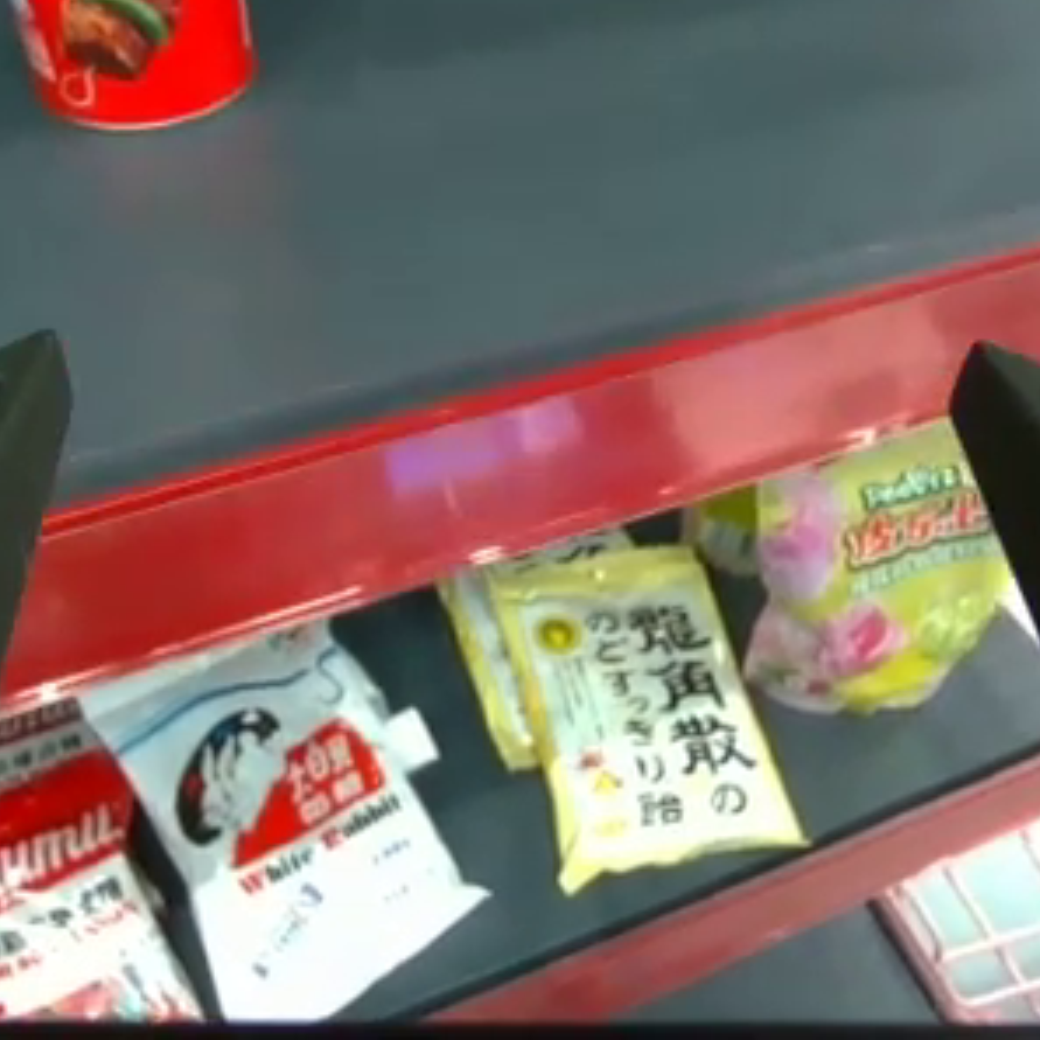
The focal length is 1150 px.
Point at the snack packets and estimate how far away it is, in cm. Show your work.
Location: (642, 709)
Edge pixels: (611, 554), (681, 861)
Apparent size = √((681 - 611)² + (861 - 554)²) = 315 px
True size ≈ 18.4 cm
Depth = focal length × true size / apparent size = 1150 × 18.4 / 315 = 67.2 cm
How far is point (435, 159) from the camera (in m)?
0.321
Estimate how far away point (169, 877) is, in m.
0.585
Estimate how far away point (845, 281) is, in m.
0.277
